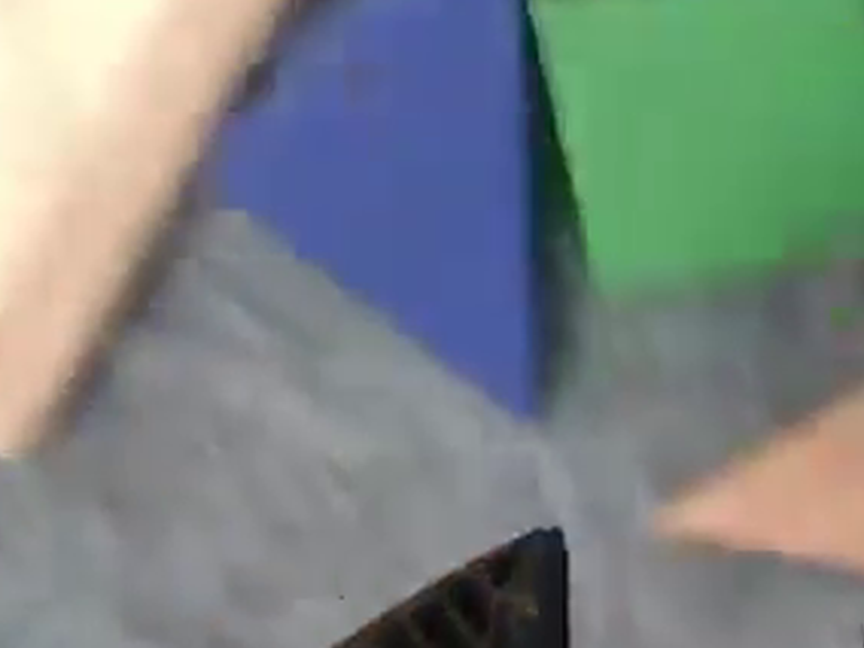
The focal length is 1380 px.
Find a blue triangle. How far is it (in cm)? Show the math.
Pixel: (381, 144)
Endpoints: (219, 142), (532, 129)
Size in the image = √((532 − 219)² + (142 − 129)²) = 313 px
Real size ≈ 3.3 cm
Depth = focal length × real size ÷ size in the image = 1380 × 3.3 ÷ 313 = 14.5 cm
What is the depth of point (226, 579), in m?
0.176
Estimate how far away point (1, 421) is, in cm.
15.7
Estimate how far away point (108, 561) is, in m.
0.174
